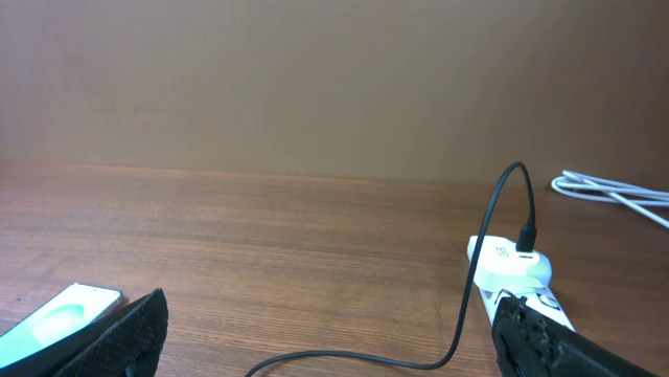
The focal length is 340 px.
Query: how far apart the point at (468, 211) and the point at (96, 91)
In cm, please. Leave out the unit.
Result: 69.9
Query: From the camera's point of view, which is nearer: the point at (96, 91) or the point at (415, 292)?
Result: point at (415, 292)
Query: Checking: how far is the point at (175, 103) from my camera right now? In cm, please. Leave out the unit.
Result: 62.4
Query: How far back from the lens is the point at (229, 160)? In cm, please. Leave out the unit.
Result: 66.1
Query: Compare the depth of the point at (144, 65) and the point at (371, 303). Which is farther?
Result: point at (144, 65)
